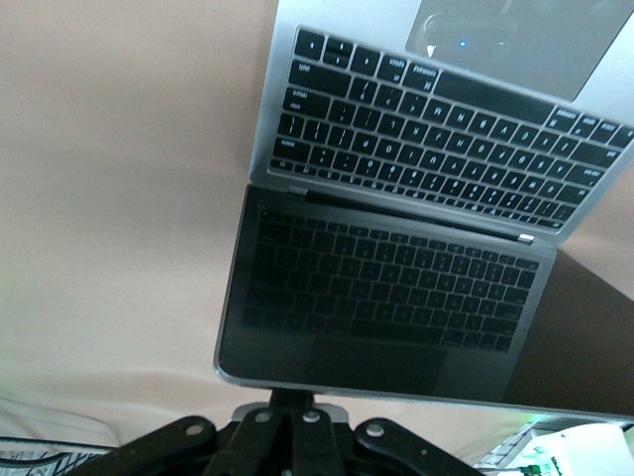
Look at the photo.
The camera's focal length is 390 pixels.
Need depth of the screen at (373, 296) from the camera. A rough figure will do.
0.23 m.
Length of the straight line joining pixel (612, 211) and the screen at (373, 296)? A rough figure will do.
0.27 m.
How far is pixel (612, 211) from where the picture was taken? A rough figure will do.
0.35 m.
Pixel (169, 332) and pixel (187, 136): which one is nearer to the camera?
Pixel (187, 136).
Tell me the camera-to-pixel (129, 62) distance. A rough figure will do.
0.25 m.
